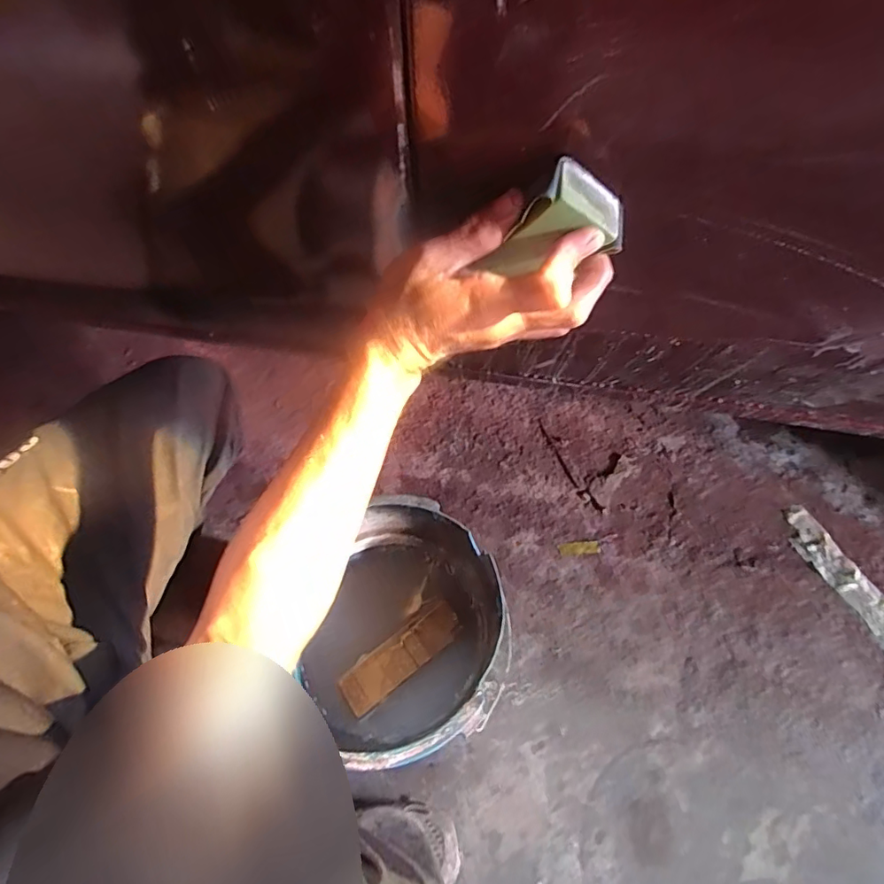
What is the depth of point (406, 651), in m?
0.622
